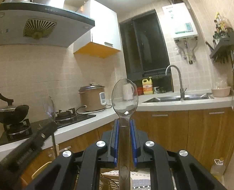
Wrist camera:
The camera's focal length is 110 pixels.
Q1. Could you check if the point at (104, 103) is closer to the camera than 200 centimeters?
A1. Yes

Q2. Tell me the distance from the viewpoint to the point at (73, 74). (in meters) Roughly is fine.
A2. 1.21 meters

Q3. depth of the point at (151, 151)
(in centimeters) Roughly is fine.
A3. 7 centimeters

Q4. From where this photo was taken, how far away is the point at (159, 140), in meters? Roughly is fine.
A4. 0.90 meters

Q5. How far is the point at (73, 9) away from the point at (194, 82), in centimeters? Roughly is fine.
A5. 195 centimeters

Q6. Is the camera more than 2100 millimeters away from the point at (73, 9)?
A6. No

